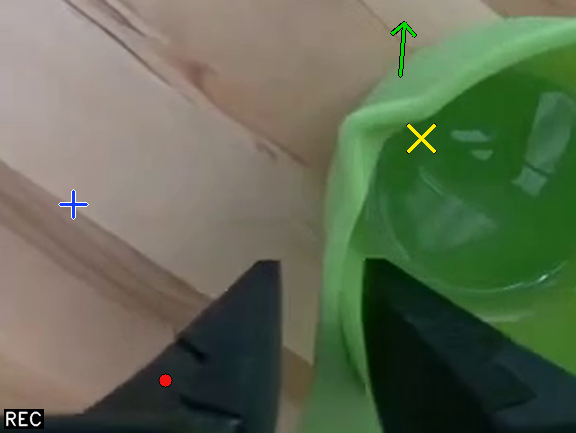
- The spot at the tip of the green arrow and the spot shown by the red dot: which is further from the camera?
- The spot at the tip of the green arrow.
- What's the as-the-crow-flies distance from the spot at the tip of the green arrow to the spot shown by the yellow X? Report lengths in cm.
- 2.4 cm.
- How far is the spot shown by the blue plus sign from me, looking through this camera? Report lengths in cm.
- 13.9 cm.
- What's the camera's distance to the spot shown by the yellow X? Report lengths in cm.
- 13.2 cm.
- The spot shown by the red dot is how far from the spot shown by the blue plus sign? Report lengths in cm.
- 8.5 cm.
